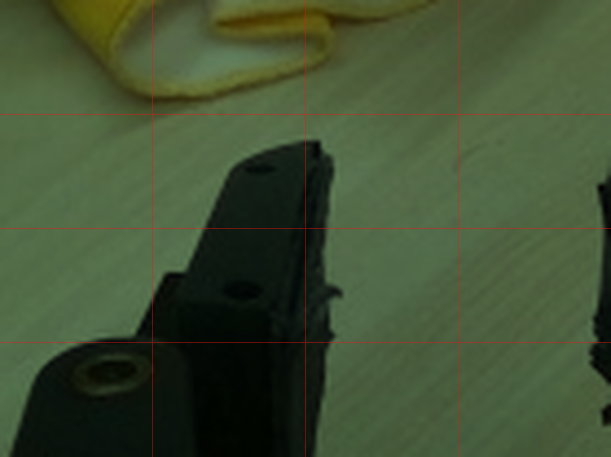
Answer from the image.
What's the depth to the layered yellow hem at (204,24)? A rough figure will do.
19 cm.
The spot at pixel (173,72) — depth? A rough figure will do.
19 cm.
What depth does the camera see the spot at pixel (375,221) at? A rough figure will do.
17 cm.
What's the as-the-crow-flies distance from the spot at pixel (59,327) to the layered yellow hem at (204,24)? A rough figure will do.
7 cm.
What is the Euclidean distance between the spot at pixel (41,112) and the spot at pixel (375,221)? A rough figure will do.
7 cm.
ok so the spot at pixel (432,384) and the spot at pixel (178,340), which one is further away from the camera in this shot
The spot at pixel (432,384).
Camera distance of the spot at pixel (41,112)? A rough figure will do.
19 cm.
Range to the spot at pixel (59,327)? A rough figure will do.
16 cm.
